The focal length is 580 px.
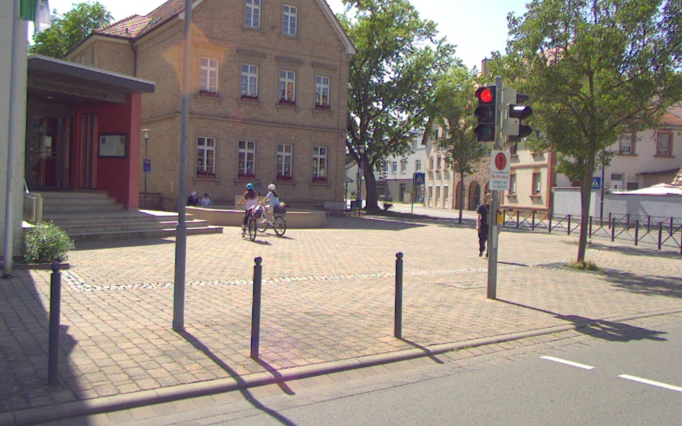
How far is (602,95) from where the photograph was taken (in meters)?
12.6

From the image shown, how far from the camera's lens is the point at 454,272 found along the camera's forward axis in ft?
37.6

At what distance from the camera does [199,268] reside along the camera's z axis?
974 cm

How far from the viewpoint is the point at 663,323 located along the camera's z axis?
7.95 meters

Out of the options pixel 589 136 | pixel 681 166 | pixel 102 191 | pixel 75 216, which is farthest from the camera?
pixel 681 166

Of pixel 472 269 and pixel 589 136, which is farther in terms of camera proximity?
pixel 589 136

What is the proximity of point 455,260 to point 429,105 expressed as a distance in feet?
85.7

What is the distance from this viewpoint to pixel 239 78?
3583cm

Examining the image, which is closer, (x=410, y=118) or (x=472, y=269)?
(x=472, y=269)

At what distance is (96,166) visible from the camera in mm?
17314

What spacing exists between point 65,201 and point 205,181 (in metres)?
14.6

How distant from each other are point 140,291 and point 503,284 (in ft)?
19.9

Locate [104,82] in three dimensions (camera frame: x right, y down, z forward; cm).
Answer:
(-684, -363, 1584)

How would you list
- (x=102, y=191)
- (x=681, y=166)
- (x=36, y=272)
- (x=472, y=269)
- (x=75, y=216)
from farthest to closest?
(x=681, y=166)
(x=102, y=191)
(x=75, y=216)
(x=472, y=269)
(x=36, y=272)

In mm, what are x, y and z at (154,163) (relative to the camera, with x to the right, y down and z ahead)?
(-10263, -2631, 30683)

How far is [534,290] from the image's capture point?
9827 millimetres

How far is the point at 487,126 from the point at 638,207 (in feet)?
107

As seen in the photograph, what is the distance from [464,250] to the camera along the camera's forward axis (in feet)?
52.0

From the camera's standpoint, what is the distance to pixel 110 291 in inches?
285

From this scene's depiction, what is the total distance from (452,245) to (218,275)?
9508mm

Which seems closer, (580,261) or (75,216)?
(75,216)

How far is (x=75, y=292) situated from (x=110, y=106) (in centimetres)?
1137

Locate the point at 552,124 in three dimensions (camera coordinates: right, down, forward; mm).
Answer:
(4793, -1976, 14046)
